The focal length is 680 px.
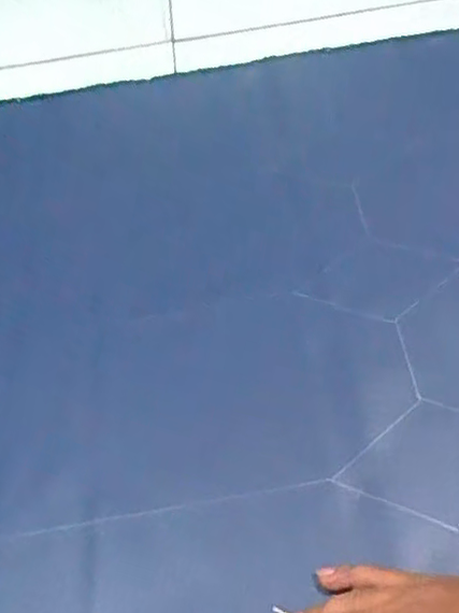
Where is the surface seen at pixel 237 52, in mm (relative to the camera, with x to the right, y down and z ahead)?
(12, -369, 974)

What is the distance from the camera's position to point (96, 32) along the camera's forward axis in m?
1.196

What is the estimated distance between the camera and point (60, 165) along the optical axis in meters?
0.758

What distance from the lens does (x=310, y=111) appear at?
2.567 ft

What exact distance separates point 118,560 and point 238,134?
0.485 m

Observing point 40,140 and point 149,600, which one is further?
point 40,140

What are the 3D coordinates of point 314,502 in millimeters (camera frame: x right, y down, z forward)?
(62, 143, 492)

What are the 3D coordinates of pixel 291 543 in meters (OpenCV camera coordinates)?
(0.045, 0.168, 0.483)

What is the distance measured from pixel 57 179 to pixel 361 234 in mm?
336

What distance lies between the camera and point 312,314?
61.1 cm

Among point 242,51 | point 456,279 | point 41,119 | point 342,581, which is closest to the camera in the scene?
point 342,581

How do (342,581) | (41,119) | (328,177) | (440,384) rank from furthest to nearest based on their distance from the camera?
(41,119) > (328,177) > (440,384) > (342,581)

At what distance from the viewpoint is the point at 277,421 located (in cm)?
63.1

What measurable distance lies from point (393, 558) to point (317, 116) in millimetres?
507

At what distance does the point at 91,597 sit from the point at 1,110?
58.6 centimetres

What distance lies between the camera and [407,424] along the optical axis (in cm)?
52.0

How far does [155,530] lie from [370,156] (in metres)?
0.456

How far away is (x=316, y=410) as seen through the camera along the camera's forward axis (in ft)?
2.012

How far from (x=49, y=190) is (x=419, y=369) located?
1.444 feet

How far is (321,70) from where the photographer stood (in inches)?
31.58

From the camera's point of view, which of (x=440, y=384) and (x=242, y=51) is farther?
(x=242, y=51)

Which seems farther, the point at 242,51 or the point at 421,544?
the point at 242,51

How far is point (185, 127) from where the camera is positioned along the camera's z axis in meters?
0.781
